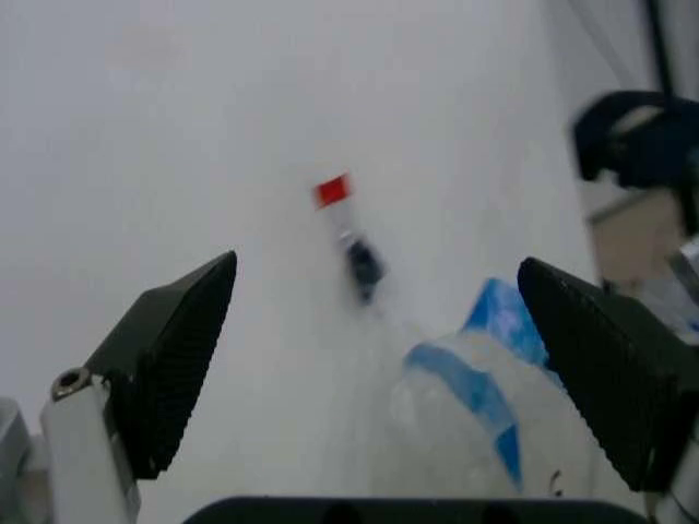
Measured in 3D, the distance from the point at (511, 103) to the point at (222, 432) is 59 cm.
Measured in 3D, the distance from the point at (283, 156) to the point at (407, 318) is 24 cm.
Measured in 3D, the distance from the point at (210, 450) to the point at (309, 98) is 35 cm.
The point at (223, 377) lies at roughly 42 cm from the camera.
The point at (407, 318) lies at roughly 51 cm from the camera.
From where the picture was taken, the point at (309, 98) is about 48 cm away.
